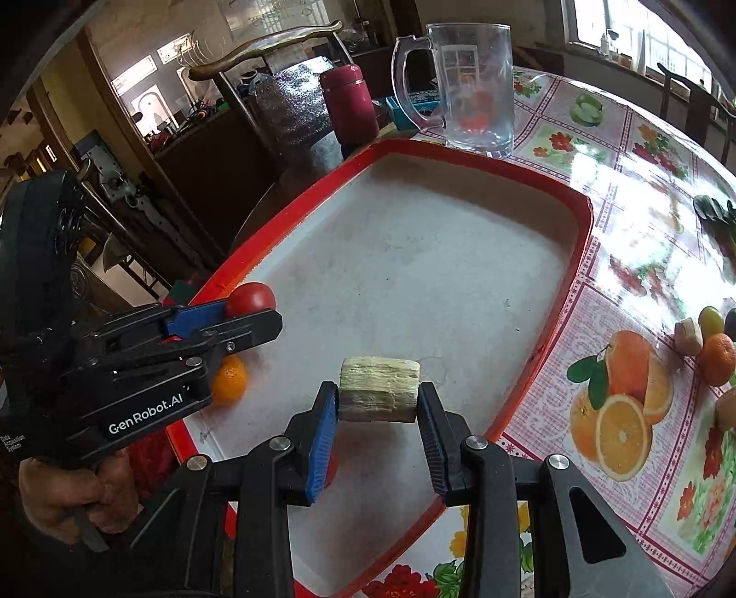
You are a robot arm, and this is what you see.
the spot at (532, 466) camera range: 2.6 inches.
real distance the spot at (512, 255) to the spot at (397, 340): 3.8 inches.
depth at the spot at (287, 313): 7.5 inches.
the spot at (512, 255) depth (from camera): 6.8 inches.
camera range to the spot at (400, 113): 11.8 inches.
